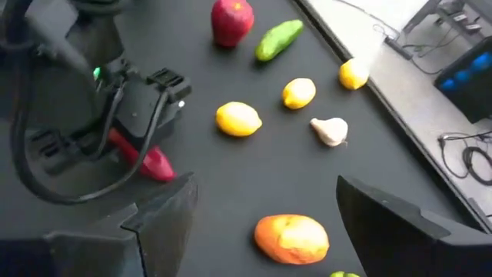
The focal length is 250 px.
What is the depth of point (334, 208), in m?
0.391
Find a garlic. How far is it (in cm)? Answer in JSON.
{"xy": [332, 128], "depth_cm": 42.4}
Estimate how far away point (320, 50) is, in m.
0.573
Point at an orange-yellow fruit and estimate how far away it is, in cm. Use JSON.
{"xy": [290, 237], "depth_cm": 29.2}
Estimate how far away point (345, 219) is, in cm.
9.8
